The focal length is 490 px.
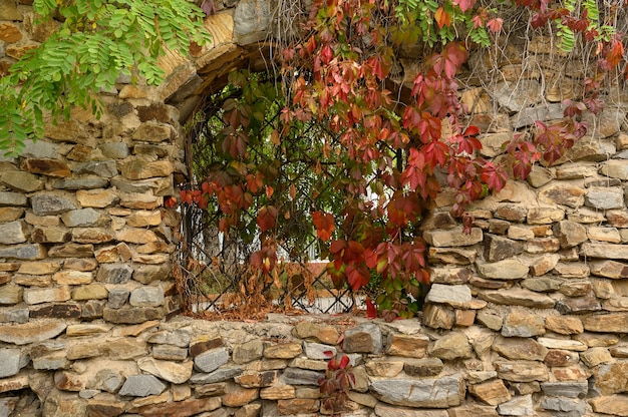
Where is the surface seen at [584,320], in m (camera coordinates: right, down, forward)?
(1.38, 0.57, 2.49)

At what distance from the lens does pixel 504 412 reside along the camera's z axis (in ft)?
8.10

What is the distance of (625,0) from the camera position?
95.4 inches

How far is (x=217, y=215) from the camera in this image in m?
2.98

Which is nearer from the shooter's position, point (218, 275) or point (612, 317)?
point (612, 317)

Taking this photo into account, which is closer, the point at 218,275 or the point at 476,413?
the point at 476,413

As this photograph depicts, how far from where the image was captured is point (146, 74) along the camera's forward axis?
2141 mm

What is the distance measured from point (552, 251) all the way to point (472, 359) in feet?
2.29

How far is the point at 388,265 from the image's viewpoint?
254 centimetres

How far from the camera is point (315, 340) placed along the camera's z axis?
8.55ft

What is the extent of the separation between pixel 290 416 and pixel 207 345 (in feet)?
1.90

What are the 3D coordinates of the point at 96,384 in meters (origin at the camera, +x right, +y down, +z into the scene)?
(-1.09, 0.89, 2.46)

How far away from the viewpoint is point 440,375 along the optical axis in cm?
251

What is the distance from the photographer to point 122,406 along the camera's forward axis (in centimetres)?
243

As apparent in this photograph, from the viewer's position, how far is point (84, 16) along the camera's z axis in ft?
7.99

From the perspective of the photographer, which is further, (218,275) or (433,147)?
(218,275)

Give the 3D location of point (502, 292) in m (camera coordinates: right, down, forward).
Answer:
(0.97, 0.43, 2.52)

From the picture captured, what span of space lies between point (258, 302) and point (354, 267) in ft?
2.06

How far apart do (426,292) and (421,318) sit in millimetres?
149

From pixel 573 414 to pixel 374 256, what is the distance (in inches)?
49.9

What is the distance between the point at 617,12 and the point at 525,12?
0.45 metres
